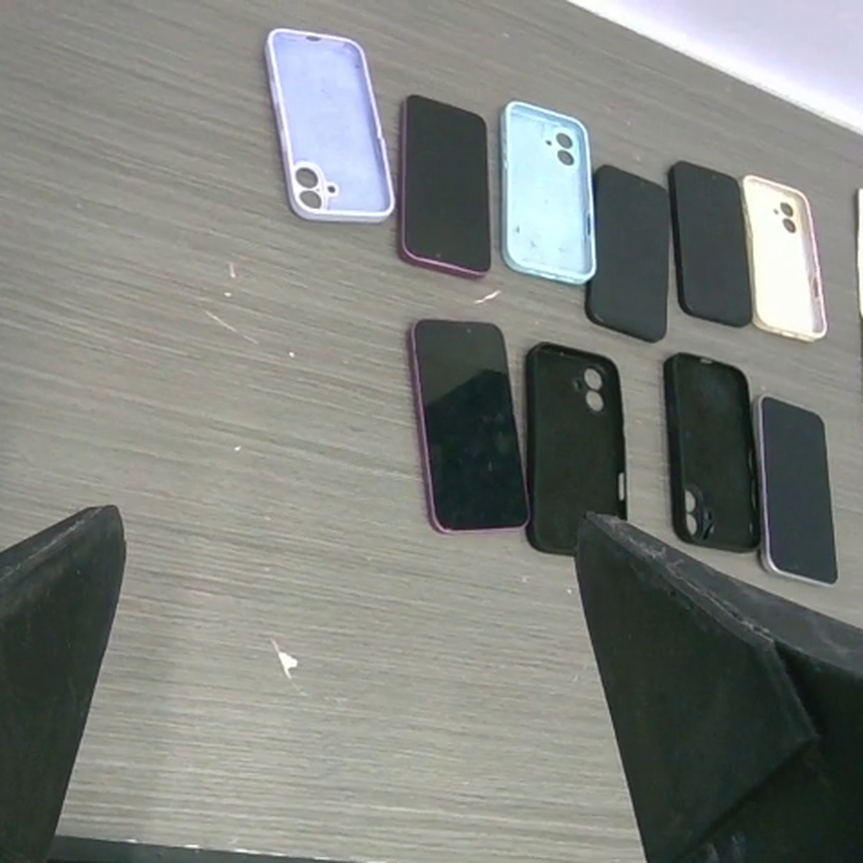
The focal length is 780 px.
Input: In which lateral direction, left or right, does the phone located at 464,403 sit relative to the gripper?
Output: Pretty sure it's right.
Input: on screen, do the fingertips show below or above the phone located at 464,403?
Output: The fingertips appear below the phone located at 464,403 in the photo.
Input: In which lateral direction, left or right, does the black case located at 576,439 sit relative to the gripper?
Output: Pretty sure it's right.
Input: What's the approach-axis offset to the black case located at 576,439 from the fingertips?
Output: 269 mm.
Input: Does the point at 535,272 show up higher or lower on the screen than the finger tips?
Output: In the frame, the point at 535,272 appears higher than the finger tips.
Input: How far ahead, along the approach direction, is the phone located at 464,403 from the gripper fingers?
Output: 271 mm forward.
